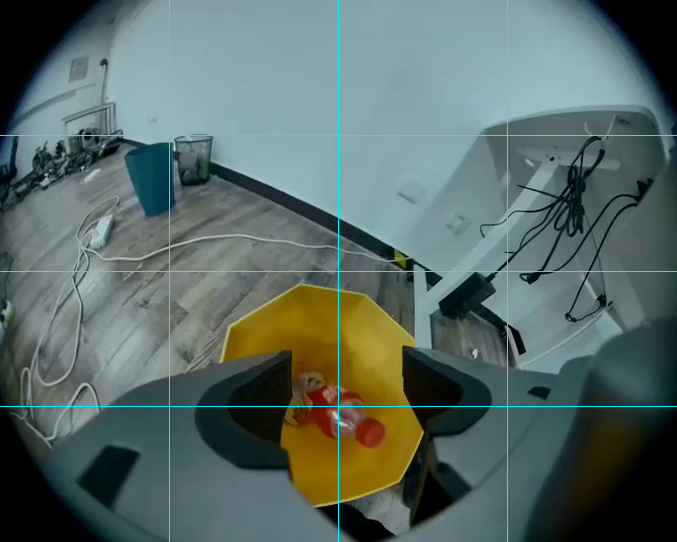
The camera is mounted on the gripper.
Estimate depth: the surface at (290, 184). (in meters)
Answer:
approximately 0.770 m
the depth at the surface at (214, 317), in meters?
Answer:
approximately 0.372 m
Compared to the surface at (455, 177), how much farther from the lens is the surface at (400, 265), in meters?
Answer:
approximately 0.330 m
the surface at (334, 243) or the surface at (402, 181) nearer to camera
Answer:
the surface at (402, 181)
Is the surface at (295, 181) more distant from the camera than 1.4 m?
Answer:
no
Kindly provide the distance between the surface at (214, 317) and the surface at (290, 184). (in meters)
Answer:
approximately 0.717 m
